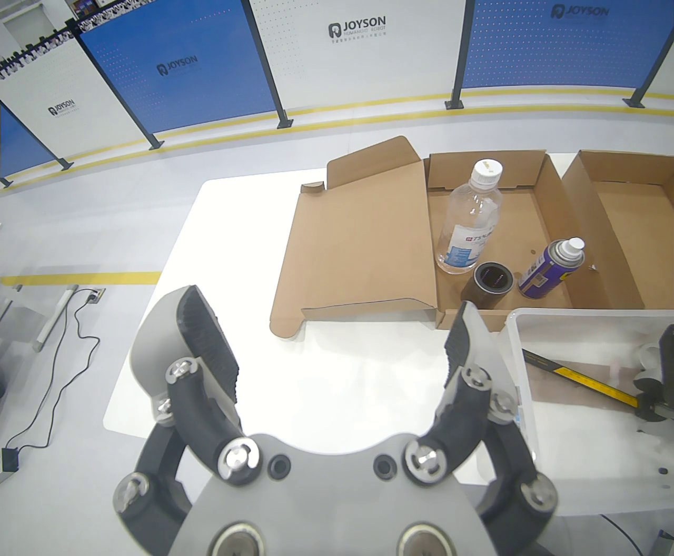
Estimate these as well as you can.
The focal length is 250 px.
### What does the spray can measure lengthwise? (in cm) Just the number.
11.3

### Find the distance between the black cylinder and the camera. (in cm) Just the number.
34.3

